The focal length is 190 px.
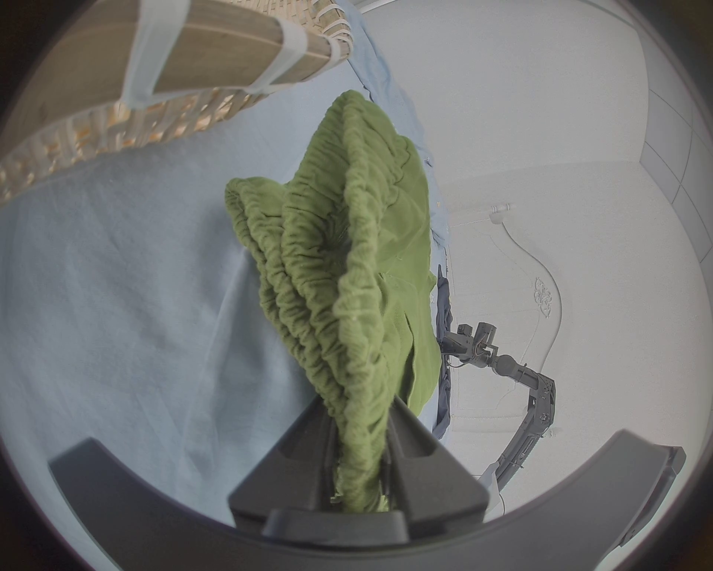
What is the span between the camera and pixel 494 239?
1.088 meters

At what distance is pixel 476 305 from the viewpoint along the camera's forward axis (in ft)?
3.285

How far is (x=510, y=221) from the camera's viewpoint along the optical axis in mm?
1070

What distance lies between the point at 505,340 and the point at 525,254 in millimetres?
554

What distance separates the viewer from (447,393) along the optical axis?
561mm

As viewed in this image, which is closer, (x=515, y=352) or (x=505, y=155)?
(x=515, y=352)

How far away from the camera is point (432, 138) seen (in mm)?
1243

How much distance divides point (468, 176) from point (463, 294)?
3.967 ft

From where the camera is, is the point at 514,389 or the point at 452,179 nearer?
the point at 514,389

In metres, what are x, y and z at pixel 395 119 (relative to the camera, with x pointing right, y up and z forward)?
(0.107, 0.455, 0.418)

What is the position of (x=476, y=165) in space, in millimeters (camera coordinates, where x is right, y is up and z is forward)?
(1062, 1068, 1362)

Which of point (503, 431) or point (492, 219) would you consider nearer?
point (503, 431)

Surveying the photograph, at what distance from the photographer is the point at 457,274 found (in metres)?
1.142

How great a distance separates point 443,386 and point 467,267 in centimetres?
84.2

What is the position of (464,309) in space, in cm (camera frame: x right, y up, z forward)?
(63.3, -13.7, 103.0)

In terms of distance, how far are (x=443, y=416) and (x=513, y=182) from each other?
1.778 metres

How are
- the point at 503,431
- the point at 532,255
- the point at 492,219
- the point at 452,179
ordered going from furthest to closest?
1. the point at 452,179
2. the point at 492,219
3. the point at 532,255
4. the point at 503,431

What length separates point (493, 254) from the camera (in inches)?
41.57

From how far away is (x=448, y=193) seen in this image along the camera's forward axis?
1555 millimetres

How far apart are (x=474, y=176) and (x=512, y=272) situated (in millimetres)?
1085

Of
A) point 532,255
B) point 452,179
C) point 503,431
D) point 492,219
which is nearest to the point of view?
point 503,431

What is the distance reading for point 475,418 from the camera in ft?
2.467

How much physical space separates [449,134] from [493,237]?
890mm
